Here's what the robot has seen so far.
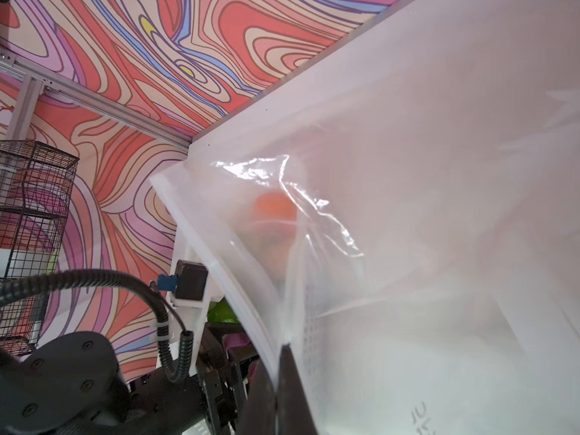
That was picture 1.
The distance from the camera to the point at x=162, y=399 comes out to 211 mm.
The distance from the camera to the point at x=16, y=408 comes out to 138 mm.
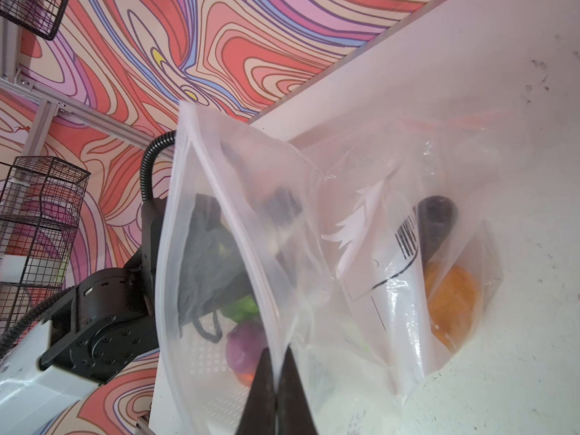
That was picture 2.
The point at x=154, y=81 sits 597 mm from the camera.
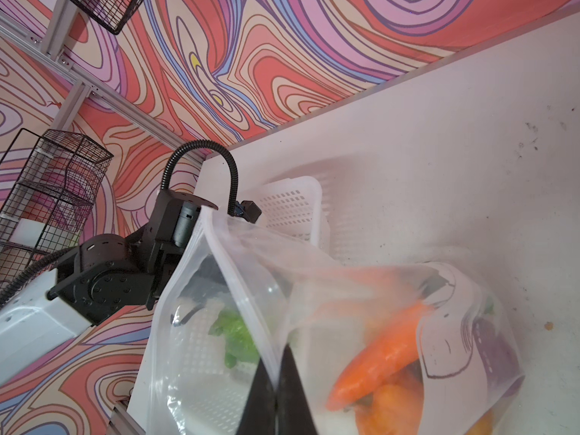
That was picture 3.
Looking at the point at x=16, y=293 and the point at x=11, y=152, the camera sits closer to the point at x=16, y=293.
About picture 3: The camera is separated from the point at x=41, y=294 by 235 mm.
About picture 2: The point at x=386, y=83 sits 412 mm from the camera.
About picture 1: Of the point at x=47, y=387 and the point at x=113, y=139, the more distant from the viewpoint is the point at x=113, y=139.
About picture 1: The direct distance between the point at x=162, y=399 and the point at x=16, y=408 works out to 97 mm.
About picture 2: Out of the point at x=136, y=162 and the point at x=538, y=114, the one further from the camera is the point at x=136, y=162.
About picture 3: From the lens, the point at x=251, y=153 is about 726 mm away.
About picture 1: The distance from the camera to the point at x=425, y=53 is 336 mm.
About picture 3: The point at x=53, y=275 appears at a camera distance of 247 mm.
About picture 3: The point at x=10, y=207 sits 524 mm from the camera.
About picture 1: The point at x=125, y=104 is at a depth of 693 mm.
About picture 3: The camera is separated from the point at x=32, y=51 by 577 mm.
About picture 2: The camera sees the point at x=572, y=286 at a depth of 236 mm.
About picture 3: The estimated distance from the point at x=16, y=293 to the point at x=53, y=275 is 48 mm.
